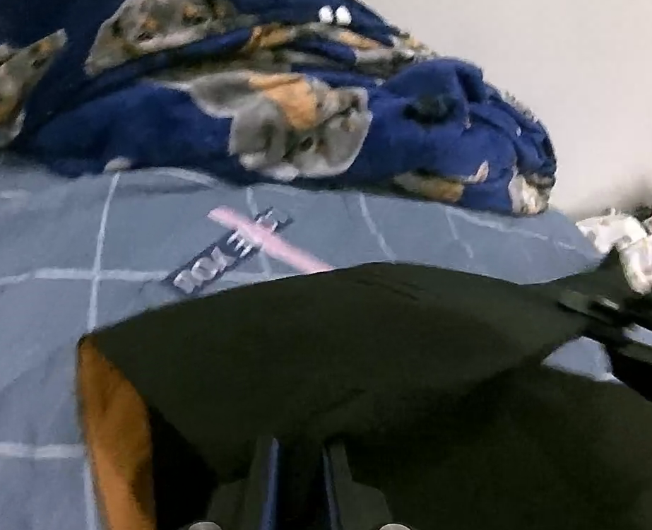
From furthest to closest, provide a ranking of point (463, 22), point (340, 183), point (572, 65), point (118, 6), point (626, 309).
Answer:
point (572, 65)
point (463, 22)
point (340, 183)
point (118, 6)
point (626, 309)

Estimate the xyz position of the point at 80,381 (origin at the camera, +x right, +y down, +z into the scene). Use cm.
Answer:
(-13.3, 5.9, 20.1)

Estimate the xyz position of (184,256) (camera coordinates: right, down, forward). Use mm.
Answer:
(-103, -8, 305)

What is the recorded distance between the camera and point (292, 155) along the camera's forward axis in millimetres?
416

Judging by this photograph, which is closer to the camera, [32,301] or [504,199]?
[32,301]

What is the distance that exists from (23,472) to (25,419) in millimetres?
30

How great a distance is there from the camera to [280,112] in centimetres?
37.8

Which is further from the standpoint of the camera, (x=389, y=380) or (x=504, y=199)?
(x=504, y=199)

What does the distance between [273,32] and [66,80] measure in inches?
7.53

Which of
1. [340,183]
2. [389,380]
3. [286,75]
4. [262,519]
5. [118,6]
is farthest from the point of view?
[340,183]

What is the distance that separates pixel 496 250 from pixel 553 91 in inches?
17.80

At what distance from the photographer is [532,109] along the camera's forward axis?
28.99 inches

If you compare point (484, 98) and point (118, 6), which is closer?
point (118, 6)

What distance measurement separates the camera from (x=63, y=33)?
0.281 metres

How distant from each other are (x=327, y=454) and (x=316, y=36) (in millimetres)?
421

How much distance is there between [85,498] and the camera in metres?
0.158

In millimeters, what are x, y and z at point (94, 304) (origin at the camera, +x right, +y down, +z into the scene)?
(-144, 21, 243)

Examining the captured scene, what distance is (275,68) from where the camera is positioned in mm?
400

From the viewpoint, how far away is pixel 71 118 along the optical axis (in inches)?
12.12

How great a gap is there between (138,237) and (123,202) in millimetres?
43

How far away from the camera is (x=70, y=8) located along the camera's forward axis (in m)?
0.287

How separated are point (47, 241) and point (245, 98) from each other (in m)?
0.212

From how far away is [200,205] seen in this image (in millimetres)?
354
